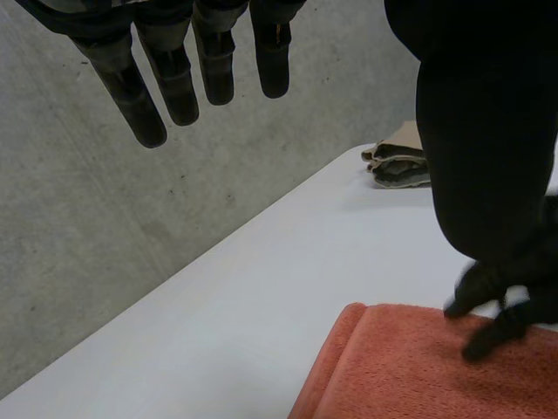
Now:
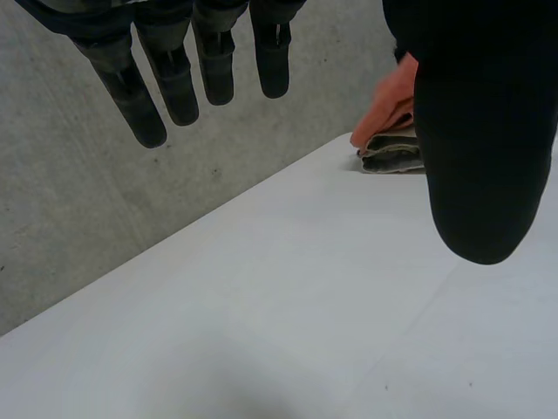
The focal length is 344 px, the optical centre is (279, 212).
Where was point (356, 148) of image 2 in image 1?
[366, 163]
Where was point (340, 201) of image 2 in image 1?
[355, 219]
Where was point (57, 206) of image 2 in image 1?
[80, 244]
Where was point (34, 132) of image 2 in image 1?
[56, 175]
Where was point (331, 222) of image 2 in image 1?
[349, 241]
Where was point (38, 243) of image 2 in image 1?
[65, 282]
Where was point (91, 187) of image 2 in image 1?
[111, 223]
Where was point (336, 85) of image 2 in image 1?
[340, 102]
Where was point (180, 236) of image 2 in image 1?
[199, 263]
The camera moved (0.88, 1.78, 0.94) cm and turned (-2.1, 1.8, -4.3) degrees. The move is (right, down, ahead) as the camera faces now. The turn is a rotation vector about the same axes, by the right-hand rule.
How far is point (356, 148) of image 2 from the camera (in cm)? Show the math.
Same point in image 1: (366, 163)
Lens distortion: small
Corrected for the turn = (366, 163) rotated by (2.1, -1.8, 4.3) degrees = (359, 157)
Parallax in y = 157 − 148 = 9 px, too small to triangulate
Depth by eye ≈ 83.6 cm
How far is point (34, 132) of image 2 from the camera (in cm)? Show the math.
Same point in image 1: (56, 175)
Lens distortion: small
Corrected for the turn = (56, 175) rotated by (2.1, -1.8, 4.3) degrees = (43, 144)
Parallax in y = 144 − 132 = 12 px
Pixels from centre = 144 − 212 = -68 px
Depth = (focal length × move down − pixels from centre × move ahead) / parallax = (344 × 1.78 − (-68) × 0.94) / 12 = (612.32 − (-63.92)) / 12 = 676.24 / 12 = 56.4 cm
